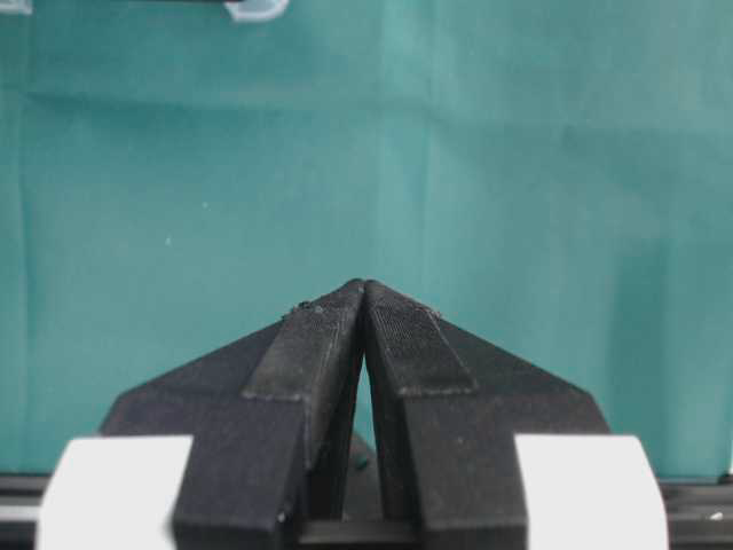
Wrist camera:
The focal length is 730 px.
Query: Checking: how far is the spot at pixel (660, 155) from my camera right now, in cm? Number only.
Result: 47.2
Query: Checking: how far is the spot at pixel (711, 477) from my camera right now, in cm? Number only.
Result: 49.2
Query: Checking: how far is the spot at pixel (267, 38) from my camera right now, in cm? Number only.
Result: 44.4
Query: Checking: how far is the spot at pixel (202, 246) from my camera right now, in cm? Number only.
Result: 45.2
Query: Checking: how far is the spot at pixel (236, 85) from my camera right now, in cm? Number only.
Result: 44.5
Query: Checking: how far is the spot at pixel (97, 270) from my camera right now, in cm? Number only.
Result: 44.7
